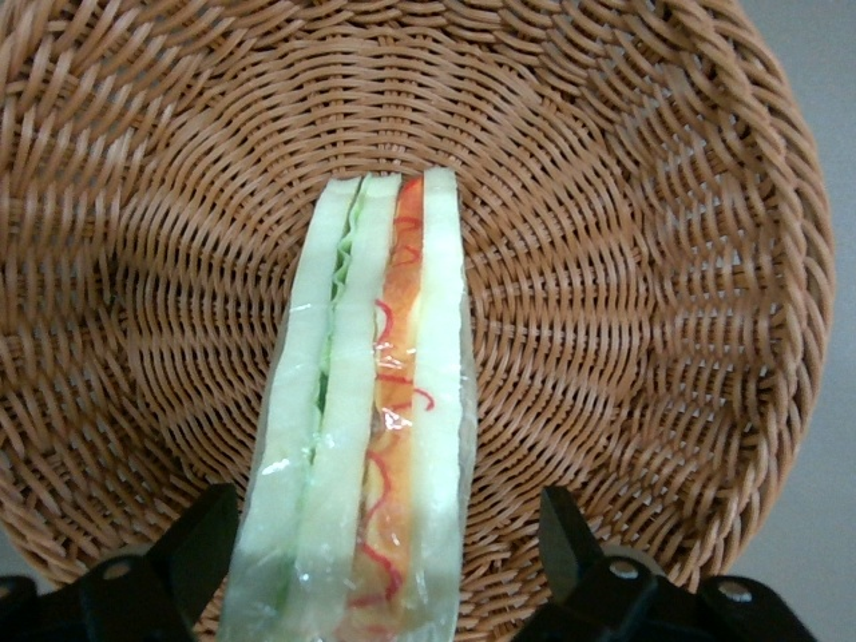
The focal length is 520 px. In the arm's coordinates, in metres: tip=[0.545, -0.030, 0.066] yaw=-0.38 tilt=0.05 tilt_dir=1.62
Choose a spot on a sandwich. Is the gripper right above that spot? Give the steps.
Sandwich: pixel (363, 440)
Spot straight below the gripper: (393, 494)
Offset right in the picture ≈ -0.002 m
Offset up in the picture ≈ 0.030 m
Picture right, in the arm's axes = (cos(yaw), sin(yaw)) = (cos(-0.38), sin(-0.38)) = (0.929, -0.371)
Picture up, in the arm's axes = (-sin(yaw), cos(yaw)) = (0.371, 0.929)
Move = offset right * picture right + offset up * picture up = -0.002 * (0.929, -0.371) + 0.030 * (0.371, 0.929) = (0.009, 0.029) m
Goal = tip + move = (0.545, -0.030) + (0.009, 0.029) = (0.554, -0.001) m
Length of the move = sqrt(0.009^2 + 0.029^2) = 0.030 m
Lined up (within 0.02 m)? 0.030 >= 0.02, so no
